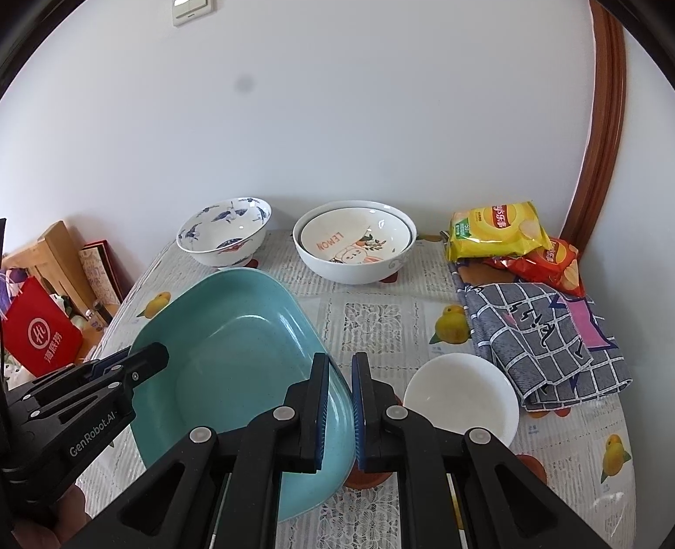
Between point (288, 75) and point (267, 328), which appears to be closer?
point (267, 328)

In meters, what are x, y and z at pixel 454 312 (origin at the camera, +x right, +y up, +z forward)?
(0.169, -0.053, 0.361)

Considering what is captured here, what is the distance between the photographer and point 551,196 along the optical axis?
0.449 meters

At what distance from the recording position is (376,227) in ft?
1.612

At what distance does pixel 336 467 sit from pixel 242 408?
0.247 ft

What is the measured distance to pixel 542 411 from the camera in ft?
0.768

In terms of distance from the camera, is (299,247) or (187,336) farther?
(299,247)

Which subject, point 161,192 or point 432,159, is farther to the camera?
point 161,192

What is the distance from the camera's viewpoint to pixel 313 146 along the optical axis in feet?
1.508

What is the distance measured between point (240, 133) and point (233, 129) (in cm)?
1.7

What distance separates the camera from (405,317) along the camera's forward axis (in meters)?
0.367

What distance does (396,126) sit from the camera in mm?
422

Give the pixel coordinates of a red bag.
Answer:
(37, 340)

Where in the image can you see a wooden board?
(59, 257)

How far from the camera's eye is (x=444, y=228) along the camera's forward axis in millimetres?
535

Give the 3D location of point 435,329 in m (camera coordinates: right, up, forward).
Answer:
(0.136, -0.075, 0.351)

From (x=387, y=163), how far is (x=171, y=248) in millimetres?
507

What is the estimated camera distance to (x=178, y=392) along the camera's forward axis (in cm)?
15.6

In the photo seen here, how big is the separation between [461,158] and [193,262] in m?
0.565

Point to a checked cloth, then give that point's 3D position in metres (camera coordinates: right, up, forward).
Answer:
(545, 336), at (0.290, -0.080, 0.287)

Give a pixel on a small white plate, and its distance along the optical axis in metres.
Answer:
[462,392], 0.252 metres
